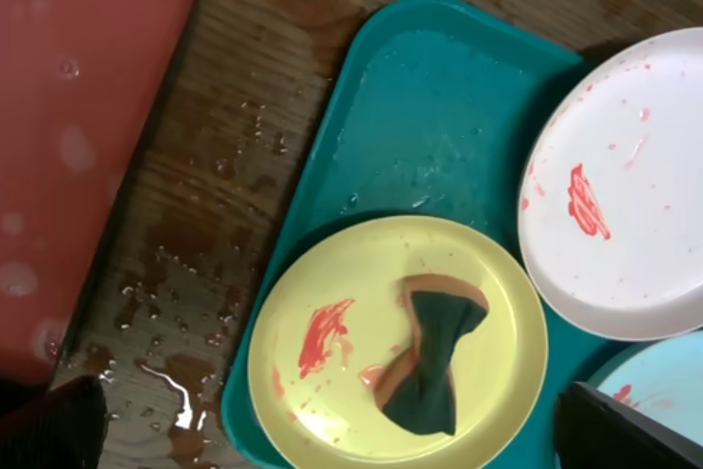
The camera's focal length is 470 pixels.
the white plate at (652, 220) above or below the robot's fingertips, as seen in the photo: above
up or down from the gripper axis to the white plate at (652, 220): down
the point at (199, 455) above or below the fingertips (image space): below
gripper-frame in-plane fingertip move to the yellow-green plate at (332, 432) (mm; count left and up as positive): (-1, -178)
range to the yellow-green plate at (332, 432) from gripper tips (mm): 232
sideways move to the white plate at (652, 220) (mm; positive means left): -206
